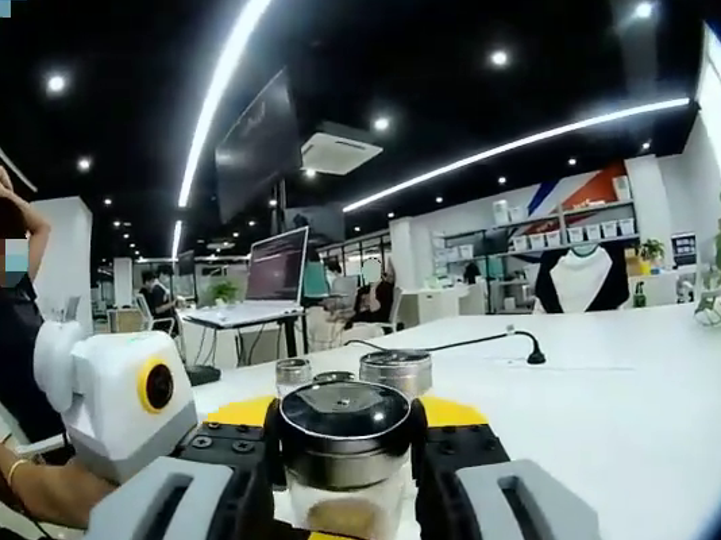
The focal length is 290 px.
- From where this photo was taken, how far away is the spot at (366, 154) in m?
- Approximately 3.4 m.
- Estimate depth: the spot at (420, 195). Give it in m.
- Approximately 5.7 m.
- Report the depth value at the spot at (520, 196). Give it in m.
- Approximately 4.9 m.
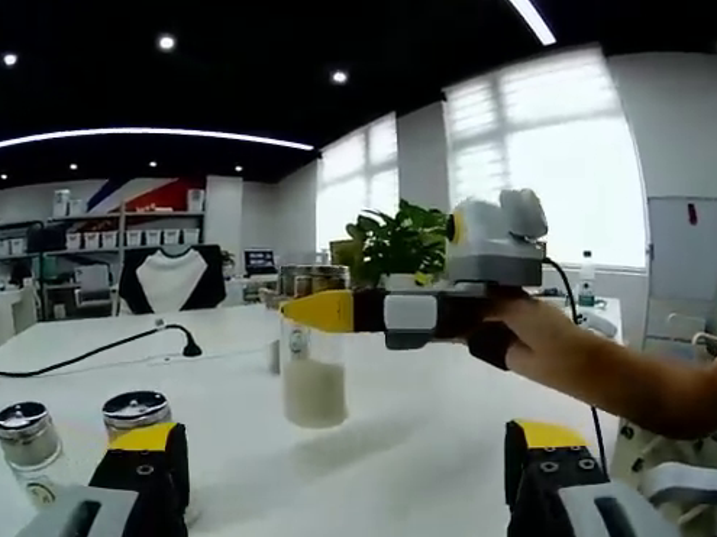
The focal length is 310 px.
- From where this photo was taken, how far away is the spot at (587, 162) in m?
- Approximately 1.7 m.
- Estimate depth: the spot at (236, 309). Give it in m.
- Approximately 1.1 m.
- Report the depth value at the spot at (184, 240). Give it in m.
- Approximately 4.3 m.
